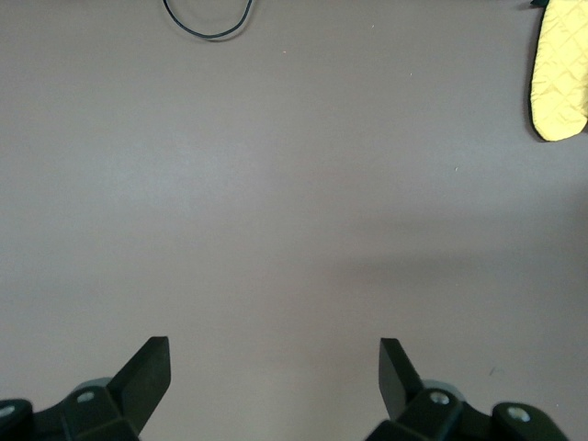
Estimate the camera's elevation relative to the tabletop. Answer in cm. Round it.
63 cm
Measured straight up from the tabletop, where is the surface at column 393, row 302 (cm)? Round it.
0 cm
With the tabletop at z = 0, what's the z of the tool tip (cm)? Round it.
47 cm
